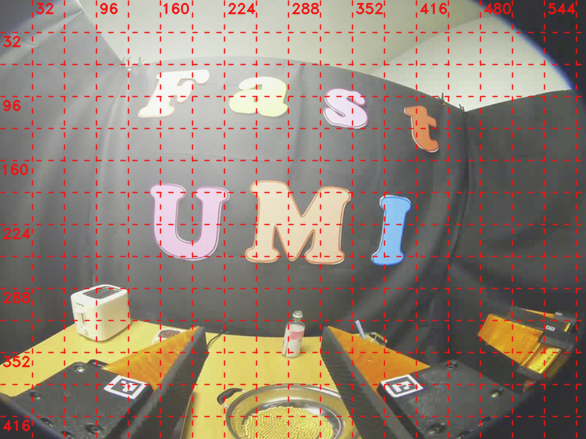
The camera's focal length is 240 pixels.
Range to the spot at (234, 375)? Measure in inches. It's 19.2 inches away.
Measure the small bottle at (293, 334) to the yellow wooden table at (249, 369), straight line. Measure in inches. approx 7.0 inches
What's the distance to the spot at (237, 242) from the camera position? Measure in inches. Around 30.2 inches.
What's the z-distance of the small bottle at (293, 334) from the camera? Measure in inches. Approximately 24.5 inches.
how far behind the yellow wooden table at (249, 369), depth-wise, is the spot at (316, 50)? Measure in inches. The spot at (316, 50) is 25.6 inches farther back.
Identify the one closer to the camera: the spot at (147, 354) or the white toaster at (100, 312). The nearer one is the spot at (147, 354).
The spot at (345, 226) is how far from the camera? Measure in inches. I'd say 32.0 inches.
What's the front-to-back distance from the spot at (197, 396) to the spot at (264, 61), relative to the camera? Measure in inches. Approximately 17.1 inches.
